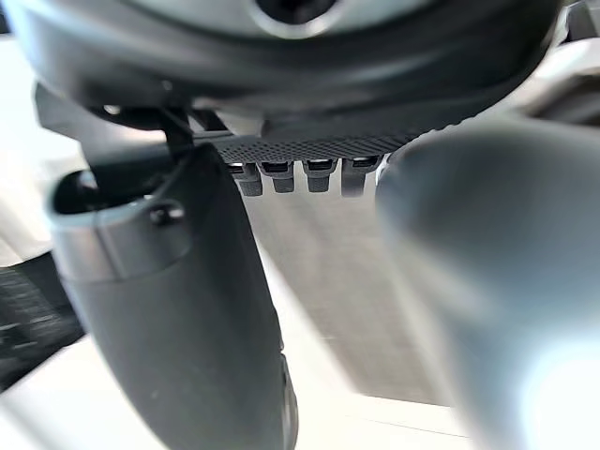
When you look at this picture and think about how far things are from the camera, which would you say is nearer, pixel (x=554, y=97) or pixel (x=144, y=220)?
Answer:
pixel (x=144, y=220)
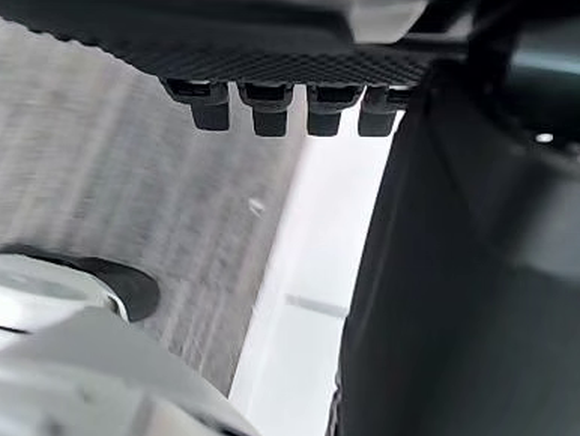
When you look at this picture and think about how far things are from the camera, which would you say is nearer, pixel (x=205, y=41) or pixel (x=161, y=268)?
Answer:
pixel (x=205, y=41)
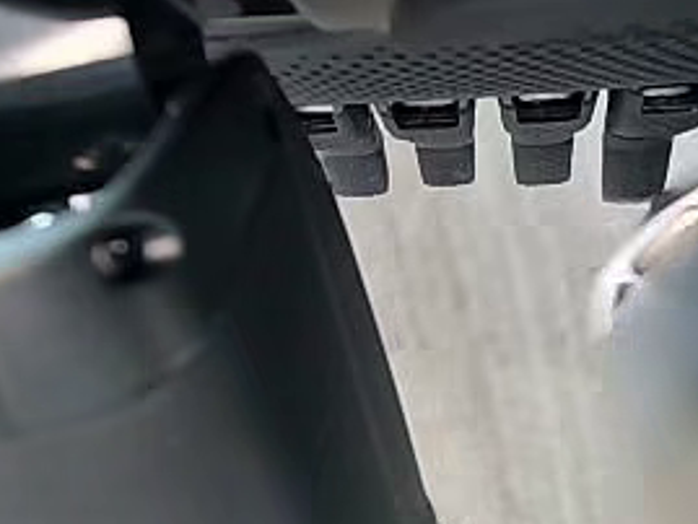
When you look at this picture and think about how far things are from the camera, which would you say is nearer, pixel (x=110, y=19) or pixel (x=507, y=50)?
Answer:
pixel (x=110, y=19)
